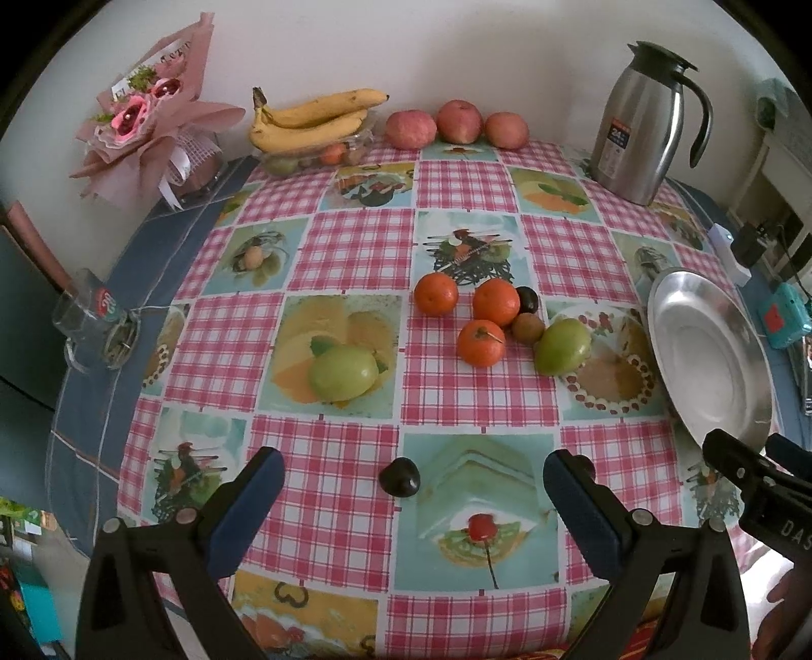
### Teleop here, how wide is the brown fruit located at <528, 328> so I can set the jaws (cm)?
The brown fruit located at <528, 328>: about 2.5 centimetres.

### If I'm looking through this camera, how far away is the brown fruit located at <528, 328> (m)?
About 0.236 metres.

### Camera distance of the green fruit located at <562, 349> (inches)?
Its depth is about 8.5 inches.

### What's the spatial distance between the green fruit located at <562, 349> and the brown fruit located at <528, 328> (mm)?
Around 33 millimetres.

